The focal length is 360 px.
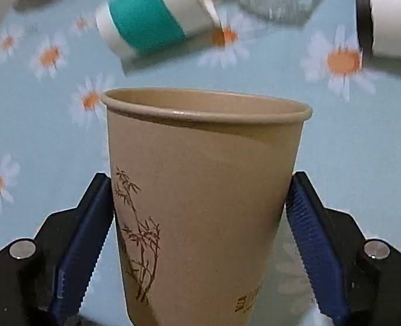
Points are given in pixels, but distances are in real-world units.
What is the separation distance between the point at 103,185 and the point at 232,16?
24.3 centimetres

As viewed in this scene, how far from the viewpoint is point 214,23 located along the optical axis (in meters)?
0.280

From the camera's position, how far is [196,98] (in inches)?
5.57

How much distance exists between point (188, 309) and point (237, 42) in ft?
0.772

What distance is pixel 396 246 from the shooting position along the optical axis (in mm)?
192

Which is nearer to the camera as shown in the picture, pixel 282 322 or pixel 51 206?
pixel 282 322

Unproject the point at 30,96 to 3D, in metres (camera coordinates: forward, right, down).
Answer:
(0.348, -0.182, -0.065)

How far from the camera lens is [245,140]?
0.089 meters

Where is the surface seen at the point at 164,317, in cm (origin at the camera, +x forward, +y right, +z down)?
(11.5, -1.2, 5.4)

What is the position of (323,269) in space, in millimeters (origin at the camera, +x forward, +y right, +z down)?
(83, 30, 28)

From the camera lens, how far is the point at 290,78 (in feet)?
0.853

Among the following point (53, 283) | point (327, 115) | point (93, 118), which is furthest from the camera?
point (93, 118)

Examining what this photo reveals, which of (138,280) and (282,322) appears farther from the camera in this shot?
(282,322)

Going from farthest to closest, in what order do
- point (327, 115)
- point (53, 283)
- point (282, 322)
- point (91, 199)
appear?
point (327, 115), point (282, 322), point (91, 199), point (53, 283)

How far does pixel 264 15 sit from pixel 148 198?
0.814 ft

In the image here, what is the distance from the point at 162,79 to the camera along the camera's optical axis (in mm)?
299

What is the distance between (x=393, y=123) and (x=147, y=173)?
7.63 inches

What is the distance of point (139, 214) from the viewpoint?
0.101m

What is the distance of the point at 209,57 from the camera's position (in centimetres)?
29.2

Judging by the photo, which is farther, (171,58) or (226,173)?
(171,58)

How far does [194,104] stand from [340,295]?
0.311ft

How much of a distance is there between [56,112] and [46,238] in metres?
0.268

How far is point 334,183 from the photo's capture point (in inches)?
8.70
